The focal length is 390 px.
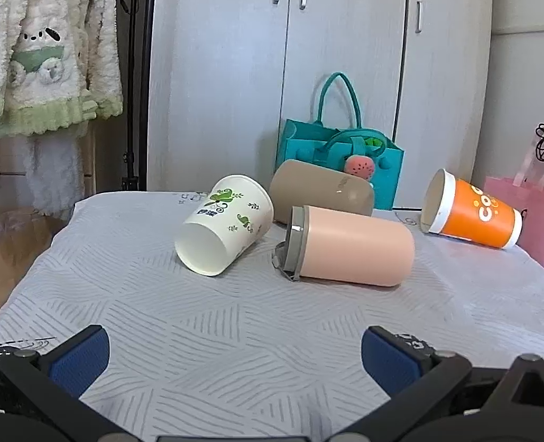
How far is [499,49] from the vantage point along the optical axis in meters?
1.067

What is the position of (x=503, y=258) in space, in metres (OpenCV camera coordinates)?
(0.311, 0.046, 0.461)

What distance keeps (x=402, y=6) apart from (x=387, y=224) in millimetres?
920

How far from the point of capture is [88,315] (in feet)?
0.821

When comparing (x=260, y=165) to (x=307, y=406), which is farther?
(x=260, y=165)

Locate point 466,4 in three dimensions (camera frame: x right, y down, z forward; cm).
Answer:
(63.0, -68.1, 100.1)

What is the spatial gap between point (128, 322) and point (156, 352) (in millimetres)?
37

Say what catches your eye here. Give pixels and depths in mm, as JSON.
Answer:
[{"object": "white paper cup", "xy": [225, 224], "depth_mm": 319}, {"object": "table", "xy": [227, 334], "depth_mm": 257}]

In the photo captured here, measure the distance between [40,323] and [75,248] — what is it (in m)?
0.116

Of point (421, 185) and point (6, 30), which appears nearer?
point (6, 30)

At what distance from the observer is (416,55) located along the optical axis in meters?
1.032

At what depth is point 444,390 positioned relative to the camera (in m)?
0.075

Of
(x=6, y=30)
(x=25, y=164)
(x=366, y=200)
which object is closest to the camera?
(x=366, y=200)

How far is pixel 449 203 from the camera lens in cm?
46.5

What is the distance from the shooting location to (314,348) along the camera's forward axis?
257mm

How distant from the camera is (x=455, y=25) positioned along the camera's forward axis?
102.0 centimetres

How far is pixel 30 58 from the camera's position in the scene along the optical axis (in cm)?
55.1

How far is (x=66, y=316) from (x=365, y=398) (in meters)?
0.205
